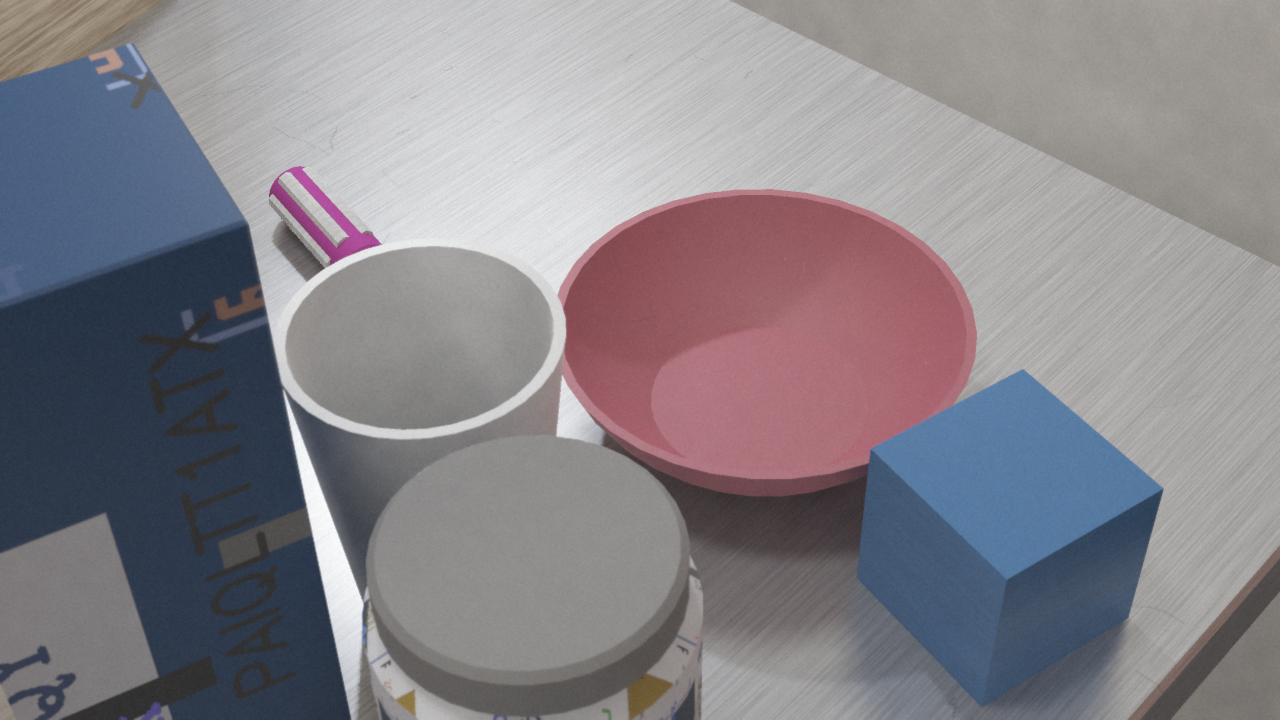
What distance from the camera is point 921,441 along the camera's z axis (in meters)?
0.491

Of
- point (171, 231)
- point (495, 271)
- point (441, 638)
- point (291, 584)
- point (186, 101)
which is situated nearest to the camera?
point (171, 231)

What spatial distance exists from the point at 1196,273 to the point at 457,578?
329mm

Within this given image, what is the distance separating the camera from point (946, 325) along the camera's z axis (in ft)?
1.836

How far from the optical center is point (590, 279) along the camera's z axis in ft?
1.877

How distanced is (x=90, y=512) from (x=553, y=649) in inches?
3.84

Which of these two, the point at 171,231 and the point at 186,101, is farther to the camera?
the point at 186,101

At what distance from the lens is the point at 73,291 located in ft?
1.108

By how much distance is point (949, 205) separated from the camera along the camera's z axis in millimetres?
646

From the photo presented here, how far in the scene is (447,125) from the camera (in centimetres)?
68.3

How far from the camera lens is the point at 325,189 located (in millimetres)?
626

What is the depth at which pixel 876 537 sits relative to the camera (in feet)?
1.661

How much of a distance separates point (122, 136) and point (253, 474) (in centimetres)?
7.5

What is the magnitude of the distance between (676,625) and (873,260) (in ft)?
0.731

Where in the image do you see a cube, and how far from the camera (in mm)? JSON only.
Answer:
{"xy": [1004, 534], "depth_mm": 467}

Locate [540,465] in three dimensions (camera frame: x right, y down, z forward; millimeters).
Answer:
(-22, 24, 413)

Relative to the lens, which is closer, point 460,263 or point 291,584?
point 291,584

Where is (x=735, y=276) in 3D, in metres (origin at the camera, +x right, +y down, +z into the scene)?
(0.031, -0.027, 0.598)
